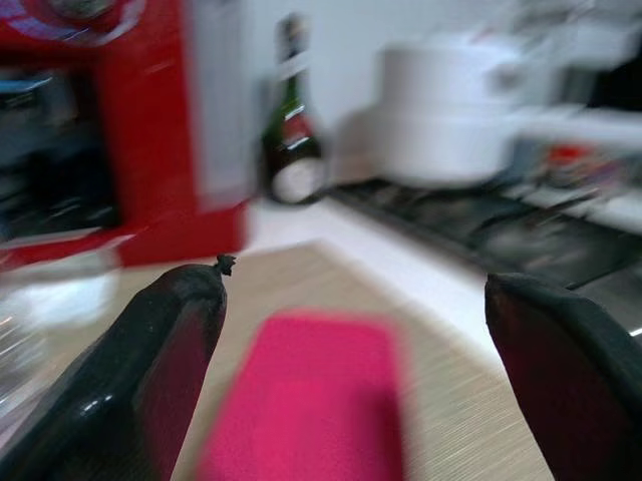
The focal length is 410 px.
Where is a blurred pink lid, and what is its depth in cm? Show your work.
Pixel: (310, 401)
Endpoints: (227, 396), (399, 396)
Size in pixels = 399 - 227 = 172 px
Physical size ≈ 6.2 cm
Distance = focal length · physical size / size in pixels = 410 · 6.2 / 172 = 14.8 cm
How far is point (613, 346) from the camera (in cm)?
6.3
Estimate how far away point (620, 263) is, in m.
0.386
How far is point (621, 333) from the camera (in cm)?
6.5
